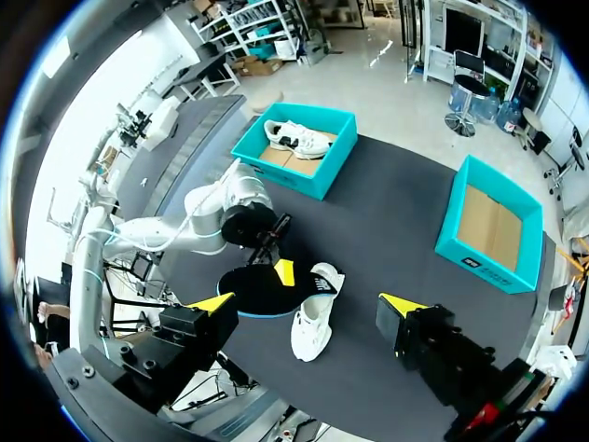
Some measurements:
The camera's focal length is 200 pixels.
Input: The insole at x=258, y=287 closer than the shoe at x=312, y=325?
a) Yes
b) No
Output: a) Yes
